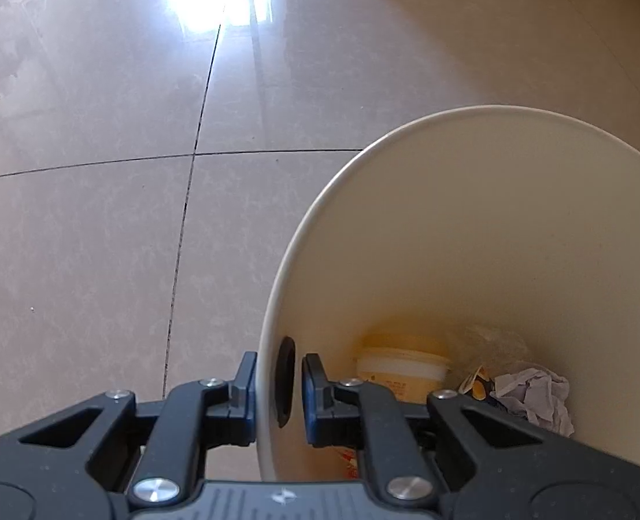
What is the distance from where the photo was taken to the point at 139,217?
0.44m

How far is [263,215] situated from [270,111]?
15.8 centimetres

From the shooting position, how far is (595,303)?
0.22 meters

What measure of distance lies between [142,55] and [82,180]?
0.828 ft

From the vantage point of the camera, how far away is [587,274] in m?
0.22

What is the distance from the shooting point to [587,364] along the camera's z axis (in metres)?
0.24

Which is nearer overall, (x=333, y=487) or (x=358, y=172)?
(x=333, y=487)

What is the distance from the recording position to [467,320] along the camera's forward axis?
0.27 metres

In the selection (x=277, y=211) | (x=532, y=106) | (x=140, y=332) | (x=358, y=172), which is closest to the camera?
(x=358, y=172)

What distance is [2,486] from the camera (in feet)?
0.16

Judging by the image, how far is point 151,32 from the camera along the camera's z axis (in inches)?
24.04

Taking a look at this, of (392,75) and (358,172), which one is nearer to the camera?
(358,172)

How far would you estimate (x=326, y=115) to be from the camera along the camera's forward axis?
1.686ft

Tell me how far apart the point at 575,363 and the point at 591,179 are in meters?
0.14

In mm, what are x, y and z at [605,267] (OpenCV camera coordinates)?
(165, 4, 206)

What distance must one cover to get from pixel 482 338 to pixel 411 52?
1.575 ft

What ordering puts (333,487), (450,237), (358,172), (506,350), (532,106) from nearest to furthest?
(333,487) → (358,172) → (450,237) → (506,350) → (532,106)

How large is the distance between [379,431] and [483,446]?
21mm

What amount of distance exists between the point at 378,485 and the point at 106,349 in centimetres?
38.5

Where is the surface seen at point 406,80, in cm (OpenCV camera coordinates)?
(12.4, -25.0, 55.3)

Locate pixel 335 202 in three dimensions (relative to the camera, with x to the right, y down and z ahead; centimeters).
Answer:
(0.6, -2.1, 15.7)

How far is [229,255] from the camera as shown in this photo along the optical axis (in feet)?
1.39

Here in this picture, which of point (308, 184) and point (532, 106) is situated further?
point (532, 106)
